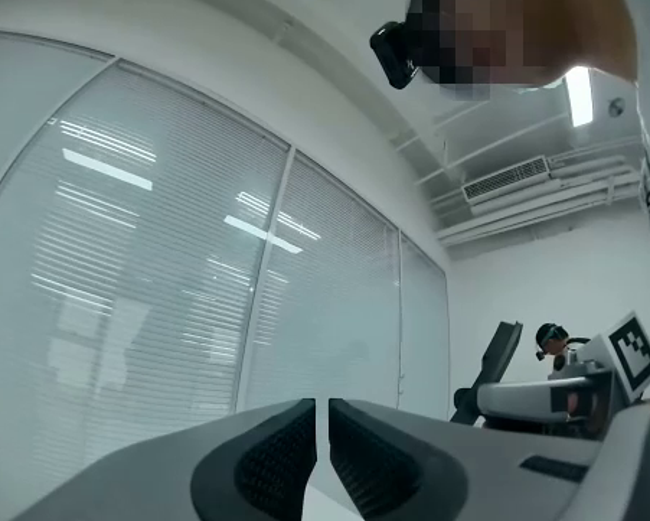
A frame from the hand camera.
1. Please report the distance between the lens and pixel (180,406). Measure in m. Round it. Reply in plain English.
In camera coordinates, pixel (180,406) has a depth of 0.52 meters.
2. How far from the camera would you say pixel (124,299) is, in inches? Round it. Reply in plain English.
Pixel (124,299) has a depth from the camera of 20 inches.
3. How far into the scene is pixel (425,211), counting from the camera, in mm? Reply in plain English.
In camera coordinates, pixel (425,211) has a depth of 2348 millimeters.
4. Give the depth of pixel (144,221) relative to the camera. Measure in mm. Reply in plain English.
Measured from the camera, pixel (144,221) is 621 millimeters away.
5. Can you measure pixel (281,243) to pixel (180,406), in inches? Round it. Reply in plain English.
Pixel (281,243) and pixel (180,406) are 30 inches apart.
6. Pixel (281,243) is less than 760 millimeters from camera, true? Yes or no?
no
